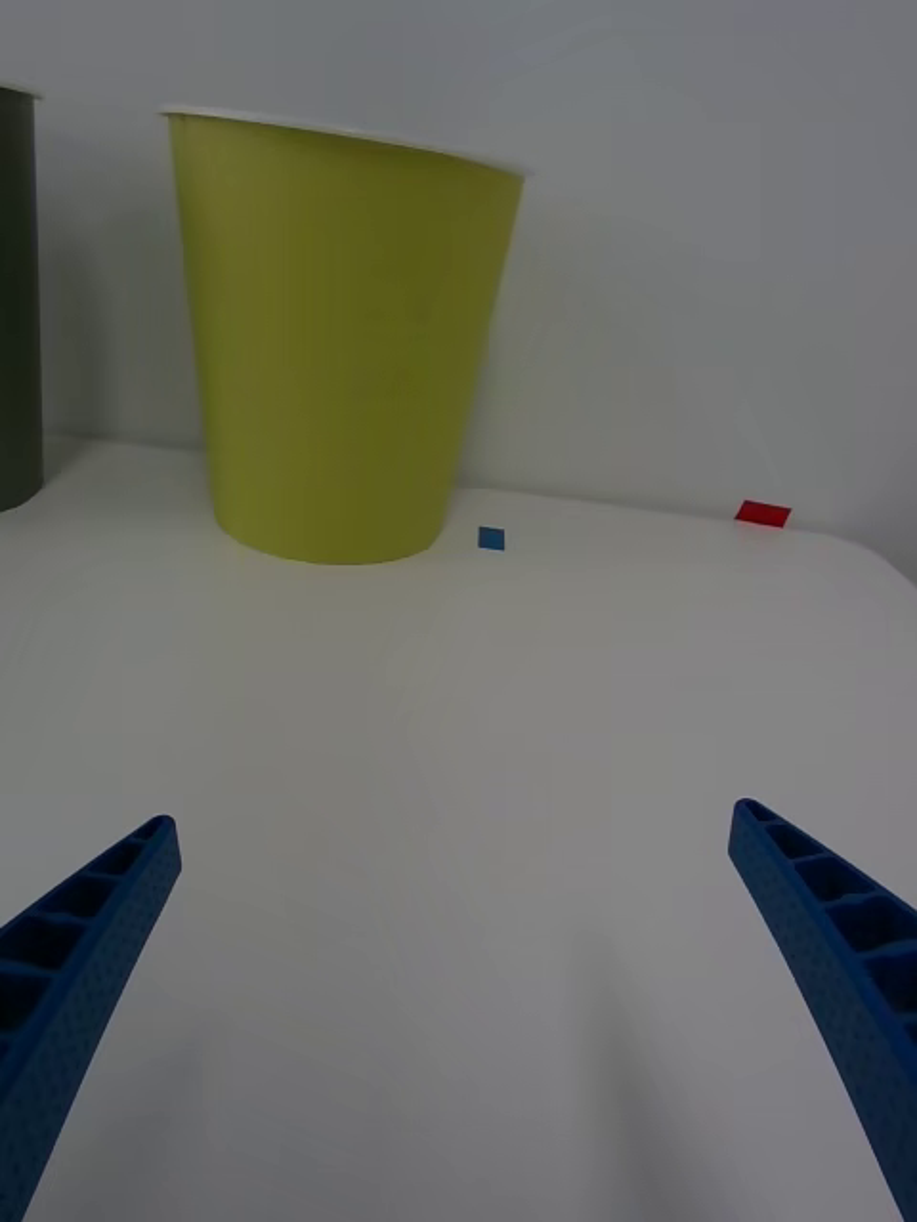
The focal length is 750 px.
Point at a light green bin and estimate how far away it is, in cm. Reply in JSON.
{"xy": [335, 346], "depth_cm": 38.9}
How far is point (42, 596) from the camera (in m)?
0.385
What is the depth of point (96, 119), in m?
0.494
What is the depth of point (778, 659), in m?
0.437
